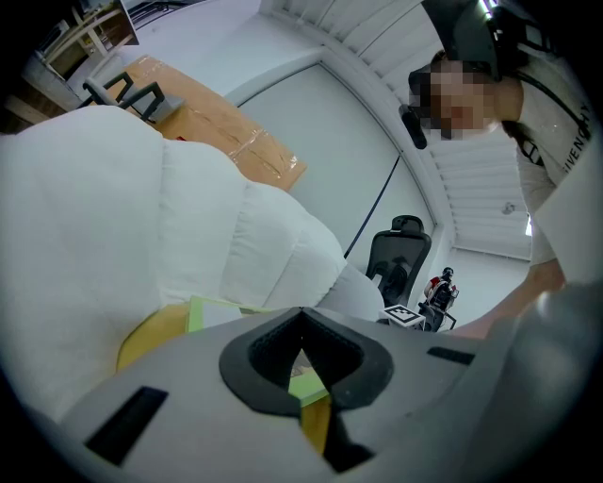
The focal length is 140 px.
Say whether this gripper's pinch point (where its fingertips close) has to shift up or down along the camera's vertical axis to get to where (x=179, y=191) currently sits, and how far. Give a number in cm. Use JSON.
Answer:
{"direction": "up", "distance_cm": 13.5}

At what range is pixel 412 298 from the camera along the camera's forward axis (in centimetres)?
198.6

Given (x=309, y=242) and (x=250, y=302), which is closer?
(x=250, y=302)

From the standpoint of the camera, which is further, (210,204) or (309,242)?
(309,242)

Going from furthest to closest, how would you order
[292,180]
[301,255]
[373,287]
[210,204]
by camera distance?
[292,180] → [373,287] → [301,255] → [210,204]

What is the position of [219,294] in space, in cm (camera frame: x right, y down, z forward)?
(-17.1, 11.1, 26.3)

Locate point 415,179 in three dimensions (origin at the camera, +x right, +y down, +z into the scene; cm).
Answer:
(185.0, -100.4, 184.3)

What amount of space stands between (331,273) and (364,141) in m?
1.756

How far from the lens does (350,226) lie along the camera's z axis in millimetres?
1446

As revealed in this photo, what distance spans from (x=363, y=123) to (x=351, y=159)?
63.0cm

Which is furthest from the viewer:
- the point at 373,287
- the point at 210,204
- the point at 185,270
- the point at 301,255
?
the point at 373,287

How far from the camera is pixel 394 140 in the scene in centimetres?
155.8

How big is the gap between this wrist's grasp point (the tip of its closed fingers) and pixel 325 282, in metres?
0.308

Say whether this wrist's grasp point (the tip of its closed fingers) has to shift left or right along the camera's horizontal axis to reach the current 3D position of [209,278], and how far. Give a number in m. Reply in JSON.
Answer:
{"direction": "left", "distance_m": 0.181}

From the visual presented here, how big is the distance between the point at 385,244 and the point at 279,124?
1.386m

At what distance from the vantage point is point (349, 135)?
1327 mm

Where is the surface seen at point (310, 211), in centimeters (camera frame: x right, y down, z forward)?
(8.4, -26.7, 125.9)

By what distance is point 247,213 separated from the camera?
12.86 inches

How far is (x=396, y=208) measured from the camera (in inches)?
66.86

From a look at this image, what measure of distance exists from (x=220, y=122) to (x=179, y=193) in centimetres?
90.9

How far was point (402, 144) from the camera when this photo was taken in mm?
1563

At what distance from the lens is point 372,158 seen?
147.4 centimetres

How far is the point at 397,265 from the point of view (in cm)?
87.2

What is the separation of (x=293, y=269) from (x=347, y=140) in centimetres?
160.2

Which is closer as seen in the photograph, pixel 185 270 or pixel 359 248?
pixel 185 270

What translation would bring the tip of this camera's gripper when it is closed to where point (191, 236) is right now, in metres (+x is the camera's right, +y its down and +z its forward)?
(-0.191, -0.062, 0.094)

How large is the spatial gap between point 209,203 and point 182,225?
0.231ft
